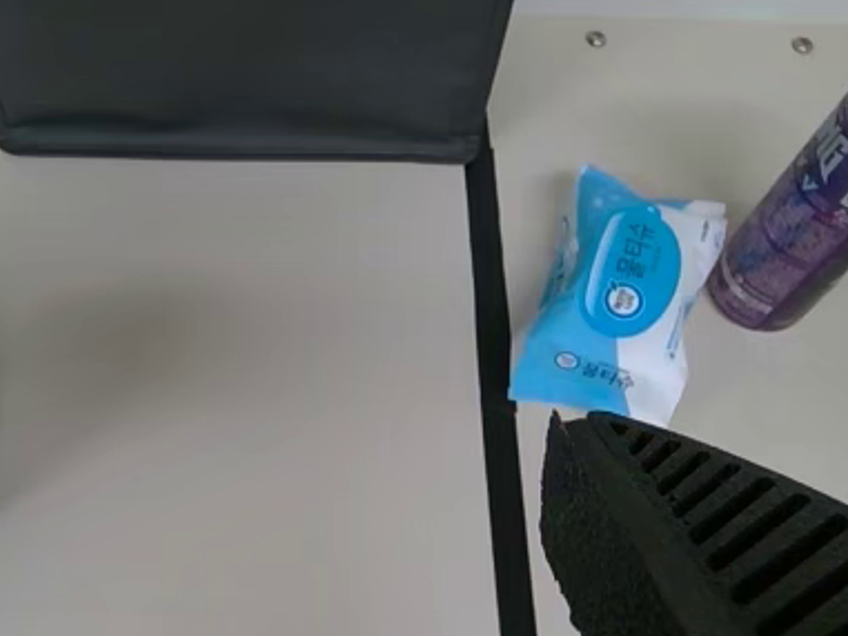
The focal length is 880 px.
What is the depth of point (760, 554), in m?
0.08
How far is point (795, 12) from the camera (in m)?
0.59
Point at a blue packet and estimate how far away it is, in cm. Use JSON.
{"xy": [604, 350], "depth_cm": 43.4}
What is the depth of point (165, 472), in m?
0.45
